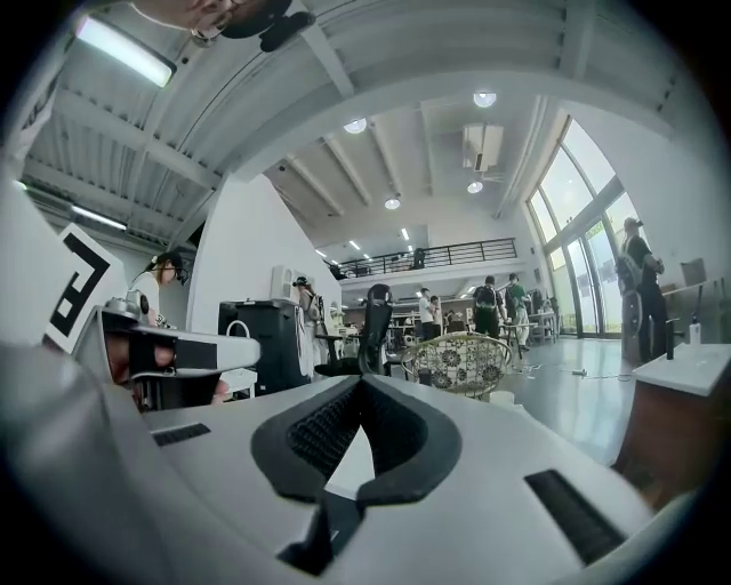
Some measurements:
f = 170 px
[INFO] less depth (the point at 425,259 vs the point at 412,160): The point at 412,160.
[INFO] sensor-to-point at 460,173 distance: 4.40 m.
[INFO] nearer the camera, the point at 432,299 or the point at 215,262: The point at 215,262.
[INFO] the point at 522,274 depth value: 4.30 m.
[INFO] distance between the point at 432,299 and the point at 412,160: 4.15 m.
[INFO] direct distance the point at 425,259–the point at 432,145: 3.62 m.
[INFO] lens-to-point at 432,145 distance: 3.75 m.
